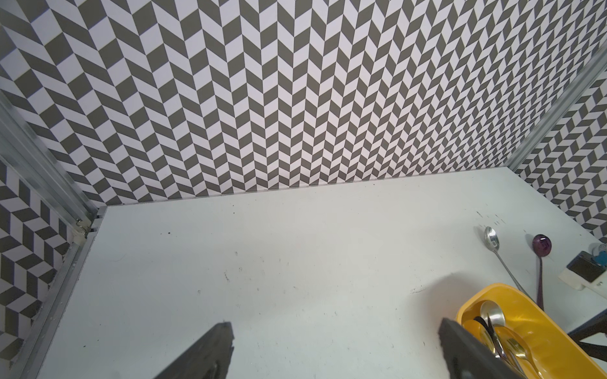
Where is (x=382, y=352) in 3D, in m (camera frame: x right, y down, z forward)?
(0.116, 0.225, 0.300)

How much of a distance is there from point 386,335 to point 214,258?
305mm

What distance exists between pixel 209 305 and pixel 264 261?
0.102 metres

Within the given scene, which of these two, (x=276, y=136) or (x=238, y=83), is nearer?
(x=238, y=83)

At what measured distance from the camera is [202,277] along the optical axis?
1.178ft

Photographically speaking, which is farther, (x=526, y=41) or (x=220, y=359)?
(x=526, y=41)

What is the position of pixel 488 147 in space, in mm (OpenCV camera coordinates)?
(569, -123, 632)

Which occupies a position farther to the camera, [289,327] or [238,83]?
[238,83]

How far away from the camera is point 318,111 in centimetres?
43.0

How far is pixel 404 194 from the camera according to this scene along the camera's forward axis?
0.559 metres

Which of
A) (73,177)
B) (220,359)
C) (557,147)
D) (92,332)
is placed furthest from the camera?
(557,147)

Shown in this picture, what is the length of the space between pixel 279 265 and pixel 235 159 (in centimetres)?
21.7

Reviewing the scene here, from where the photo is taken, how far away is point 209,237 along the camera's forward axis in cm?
41.4

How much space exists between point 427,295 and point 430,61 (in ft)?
1.371

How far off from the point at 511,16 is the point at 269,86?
47.9cm

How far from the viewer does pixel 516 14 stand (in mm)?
399

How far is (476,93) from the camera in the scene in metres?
0.497

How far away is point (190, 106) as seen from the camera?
374mm

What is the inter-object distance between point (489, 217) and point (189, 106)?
0.713 metres

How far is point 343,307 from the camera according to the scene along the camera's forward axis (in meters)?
0.342

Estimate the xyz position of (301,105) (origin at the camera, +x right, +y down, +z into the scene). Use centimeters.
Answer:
(0.0, -14.6, 41.6)

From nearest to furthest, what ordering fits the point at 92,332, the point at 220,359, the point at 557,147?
the point at 220,359 < the point at 92,332 < the point at 557,147

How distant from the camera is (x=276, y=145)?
45.7cm
